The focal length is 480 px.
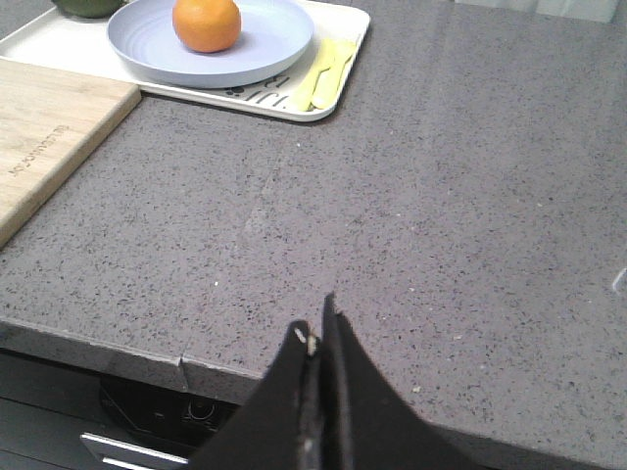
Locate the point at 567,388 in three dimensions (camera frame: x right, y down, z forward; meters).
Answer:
(0.151, 0.097, 0.286)

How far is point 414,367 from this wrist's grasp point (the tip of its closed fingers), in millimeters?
192

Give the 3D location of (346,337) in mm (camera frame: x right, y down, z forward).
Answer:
(8, 24, 101)

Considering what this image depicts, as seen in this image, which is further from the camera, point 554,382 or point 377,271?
point 377,271

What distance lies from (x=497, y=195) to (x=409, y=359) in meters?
0.180

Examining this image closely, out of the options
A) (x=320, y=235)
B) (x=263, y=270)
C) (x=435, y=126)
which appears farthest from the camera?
(x=435, y=126)

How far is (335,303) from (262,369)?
0.066m

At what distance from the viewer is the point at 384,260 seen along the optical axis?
0.348m

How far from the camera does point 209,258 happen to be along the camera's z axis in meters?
0.342

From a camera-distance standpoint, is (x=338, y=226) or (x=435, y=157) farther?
(x=435, y=157)

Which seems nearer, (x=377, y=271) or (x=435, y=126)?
(x=377, y=271)

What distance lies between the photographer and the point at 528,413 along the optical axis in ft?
0.900

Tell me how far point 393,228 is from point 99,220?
224 millimetres

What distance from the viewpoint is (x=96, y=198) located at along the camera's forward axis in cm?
38.5

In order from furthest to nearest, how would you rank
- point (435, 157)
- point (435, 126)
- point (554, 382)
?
point (435, 126) → point (435, 157) → point (554, 382)

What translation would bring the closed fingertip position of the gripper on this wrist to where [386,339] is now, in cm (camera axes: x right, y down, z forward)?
(4.5, 4.1, 18.7)

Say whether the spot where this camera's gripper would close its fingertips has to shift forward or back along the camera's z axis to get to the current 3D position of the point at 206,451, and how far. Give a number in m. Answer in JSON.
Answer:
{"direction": "back", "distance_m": 0.051}

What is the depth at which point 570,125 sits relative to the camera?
0.481 metres

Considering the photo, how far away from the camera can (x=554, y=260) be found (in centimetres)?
35.5

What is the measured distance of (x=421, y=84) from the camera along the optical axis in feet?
1.729

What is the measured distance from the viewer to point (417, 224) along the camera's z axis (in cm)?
37.6

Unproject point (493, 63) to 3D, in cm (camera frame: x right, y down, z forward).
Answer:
(21.4, -18.8, 56.8)

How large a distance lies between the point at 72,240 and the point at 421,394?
26.3 centimetres

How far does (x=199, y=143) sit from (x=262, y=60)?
0.160m

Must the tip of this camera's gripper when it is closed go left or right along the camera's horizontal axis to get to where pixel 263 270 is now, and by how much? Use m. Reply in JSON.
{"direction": "left", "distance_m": 0.036}

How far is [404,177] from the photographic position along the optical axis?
0.415 meters

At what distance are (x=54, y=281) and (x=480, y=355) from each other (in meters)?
0.281
